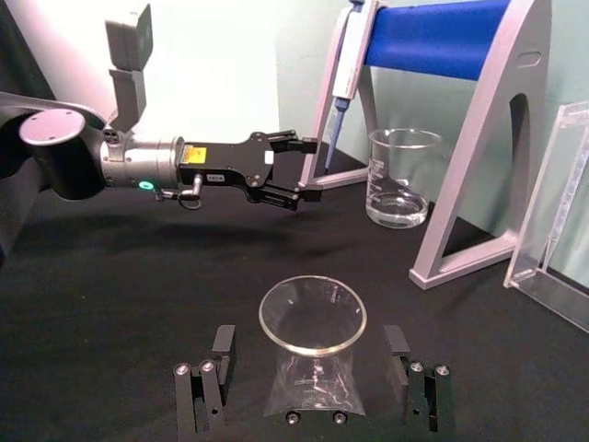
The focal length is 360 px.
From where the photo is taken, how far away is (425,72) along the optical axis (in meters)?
0.385

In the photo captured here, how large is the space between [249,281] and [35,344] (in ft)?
0.682

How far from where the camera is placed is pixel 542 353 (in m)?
0.306

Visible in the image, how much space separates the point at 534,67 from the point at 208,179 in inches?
12.54

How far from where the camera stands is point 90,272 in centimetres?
42.6

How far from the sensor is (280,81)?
1005 mm

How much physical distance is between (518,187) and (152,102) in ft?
2.839

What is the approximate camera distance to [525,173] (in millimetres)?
381

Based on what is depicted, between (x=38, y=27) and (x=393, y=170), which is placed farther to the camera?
(x=38, y=27)

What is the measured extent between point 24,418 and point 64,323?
10.0cm

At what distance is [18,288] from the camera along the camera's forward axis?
0.404 metres

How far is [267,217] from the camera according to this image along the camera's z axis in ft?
1.750

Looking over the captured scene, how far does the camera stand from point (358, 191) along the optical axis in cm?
60.7

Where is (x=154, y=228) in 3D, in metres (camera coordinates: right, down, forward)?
(-0.196, 0.011, 0.513)

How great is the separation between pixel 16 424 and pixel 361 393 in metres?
0.257

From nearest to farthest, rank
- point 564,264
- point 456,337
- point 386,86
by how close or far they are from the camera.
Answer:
point 456,337
point 564,264
point 386,86

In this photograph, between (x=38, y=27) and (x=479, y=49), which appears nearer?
(x=479, y=49)

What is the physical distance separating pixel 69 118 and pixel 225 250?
0.221 meters

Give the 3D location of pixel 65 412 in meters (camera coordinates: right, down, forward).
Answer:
(-0.172, 0.145, 0.272)

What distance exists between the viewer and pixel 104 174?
0.364m

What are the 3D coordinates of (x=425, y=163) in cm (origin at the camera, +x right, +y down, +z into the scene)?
(16.7, -7.3, 45.4)

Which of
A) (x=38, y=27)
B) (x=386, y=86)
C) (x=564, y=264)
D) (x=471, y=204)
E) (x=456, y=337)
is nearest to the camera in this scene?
(x=456, y=337)

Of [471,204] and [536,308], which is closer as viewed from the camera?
[536,308]
